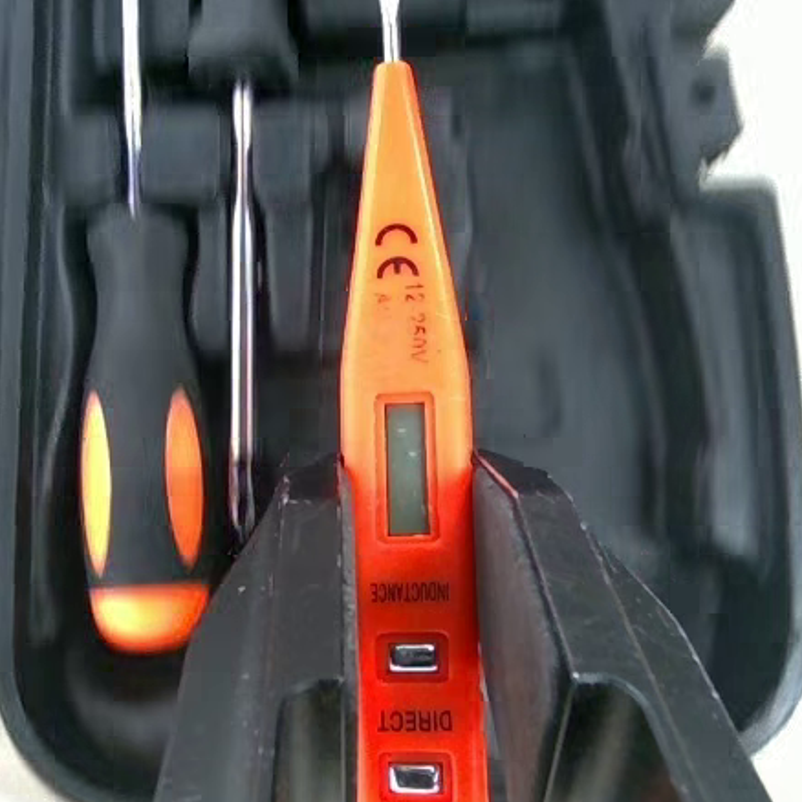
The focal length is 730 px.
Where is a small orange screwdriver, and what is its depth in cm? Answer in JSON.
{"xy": [394, 363], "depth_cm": 9.1}
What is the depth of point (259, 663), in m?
0.060
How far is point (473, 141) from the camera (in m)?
0.152
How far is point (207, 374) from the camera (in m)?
0.139
